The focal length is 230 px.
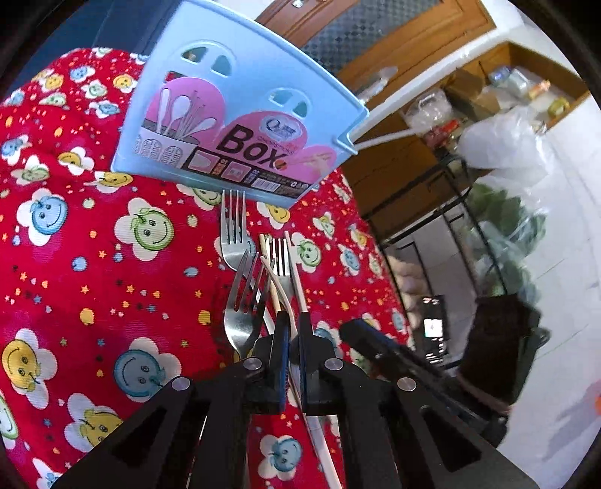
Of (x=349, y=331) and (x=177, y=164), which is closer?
(x=177, y=164)

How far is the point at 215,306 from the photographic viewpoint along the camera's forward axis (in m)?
0.140

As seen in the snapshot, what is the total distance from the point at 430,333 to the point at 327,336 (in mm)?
383

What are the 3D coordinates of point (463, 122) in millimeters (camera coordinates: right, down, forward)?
(807, -654, 755)

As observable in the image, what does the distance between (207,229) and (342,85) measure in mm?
135

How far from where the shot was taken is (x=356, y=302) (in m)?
0.247

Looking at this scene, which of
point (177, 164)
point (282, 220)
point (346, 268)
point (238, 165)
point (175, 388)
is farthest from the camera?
point (346, 268)

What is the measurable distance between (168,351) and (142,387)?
2.7 centimetres

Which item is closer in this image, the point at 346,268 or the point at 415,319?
the point at 346,268

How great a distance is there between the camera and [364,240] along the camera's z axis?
0.325m

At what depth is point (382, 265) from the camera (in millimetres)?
354

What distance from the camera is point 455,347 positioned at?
1.631 ft

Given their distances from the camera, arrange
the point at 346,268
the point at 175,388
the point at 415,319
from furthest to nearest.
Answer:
the point at 415,319, the point at 346,268, the point at 175,388

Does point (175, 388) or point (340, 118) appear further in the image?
point (340, 118)

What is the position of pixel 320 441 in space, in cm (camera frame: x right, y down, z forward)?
(1.8, 13.4, 13.0)

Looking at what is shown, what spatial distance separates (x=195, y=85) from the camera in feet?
0.311

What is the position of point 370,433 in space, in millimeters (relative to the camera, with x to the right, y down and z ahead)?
(20, 46, 46)

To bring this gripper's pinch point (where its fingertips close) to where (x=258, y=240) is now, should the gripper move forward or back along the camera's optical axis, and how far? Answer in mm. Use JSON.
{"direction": "forward", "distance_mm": 62}

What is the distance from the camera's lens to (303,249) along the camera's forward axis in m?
0.224

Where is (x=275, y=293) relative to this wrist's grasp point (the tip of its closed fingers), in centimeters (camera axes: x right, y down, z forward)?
(-1.5, -0.8, 4.5)

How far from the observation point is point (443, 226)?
0.609 metres

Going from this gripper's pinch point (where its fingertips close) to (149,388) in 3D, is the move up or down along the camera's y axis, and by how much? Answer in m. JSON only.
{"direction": "down", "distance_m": 0.032}

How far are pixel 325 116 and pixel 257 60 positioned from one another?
64 mm

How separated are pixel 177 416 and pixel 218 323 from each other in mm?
87

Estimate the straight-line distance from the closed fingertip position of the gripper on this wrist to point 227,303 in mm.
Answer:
45

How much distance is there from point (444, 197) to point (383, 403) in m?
0.828

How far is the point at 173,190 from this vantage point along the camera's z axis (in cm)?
14.3
